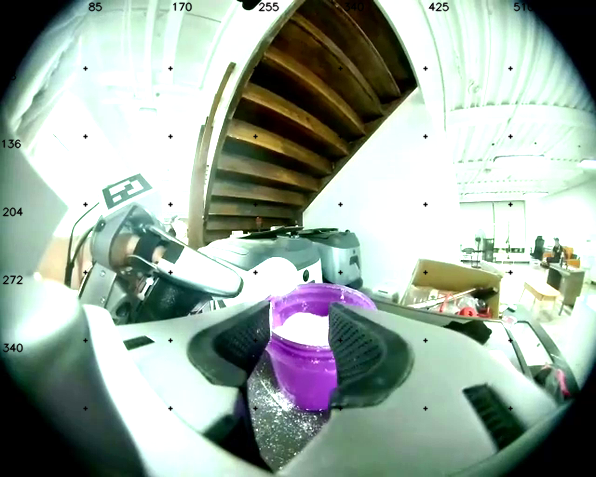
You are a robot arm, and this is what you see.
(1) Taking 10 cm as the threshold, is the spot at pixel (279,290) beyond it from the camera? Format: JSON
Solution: {"value": true}
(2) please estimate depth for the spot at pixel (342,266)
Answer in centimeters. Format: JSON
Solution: {"value_cm": 104.4}
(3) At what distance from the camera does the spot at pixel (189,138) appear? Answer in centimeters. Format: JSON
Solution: {"value_cm": 158.8}
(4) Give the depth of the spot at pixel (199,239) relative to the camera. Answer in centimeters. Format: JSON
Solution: {"value_cm": 126.7}
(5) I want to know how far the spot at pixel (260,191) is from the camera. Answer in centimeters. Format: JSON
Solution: {"value_cm": 143.5}
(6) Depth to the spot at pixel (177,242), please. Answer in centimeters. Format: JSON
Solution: {"value_cm": 10.1}
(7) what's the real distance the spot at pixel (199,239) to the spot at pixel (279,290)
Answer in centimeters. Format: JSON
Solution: {"value_cm": 150.0}
